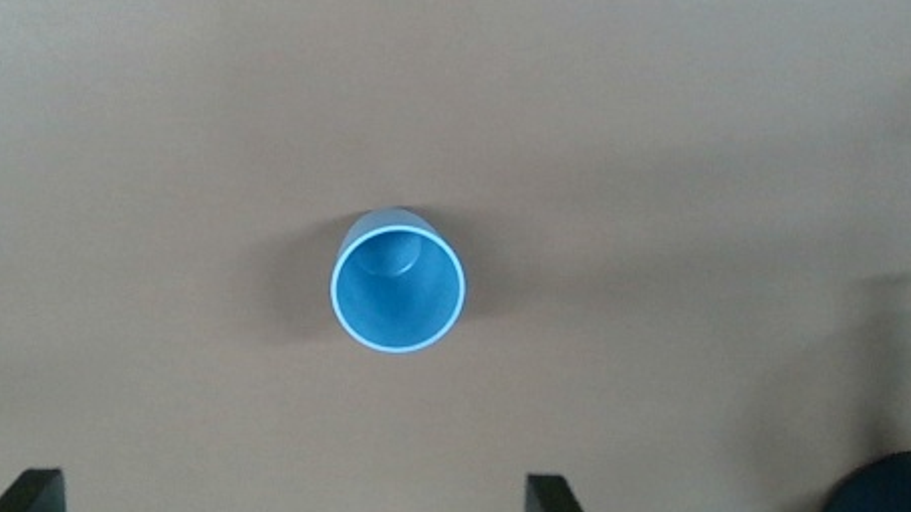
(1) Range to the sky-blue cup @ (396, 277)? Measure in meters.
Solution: 0.556 m.
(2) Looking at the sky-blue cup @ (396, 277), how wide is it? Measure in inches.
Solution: 3.2 in.
